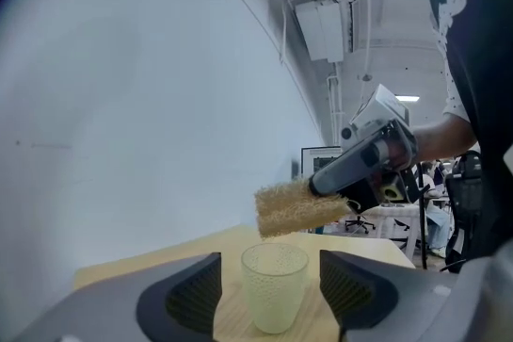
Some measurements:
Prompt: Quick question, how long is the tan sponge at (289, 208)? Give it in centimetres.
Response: Probably 9 cm.

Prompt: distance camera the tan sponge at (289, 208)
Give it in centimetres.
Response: It's 13 cm away.

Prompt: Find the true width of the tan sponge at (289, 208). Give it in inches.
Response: That'd be about 2 in.

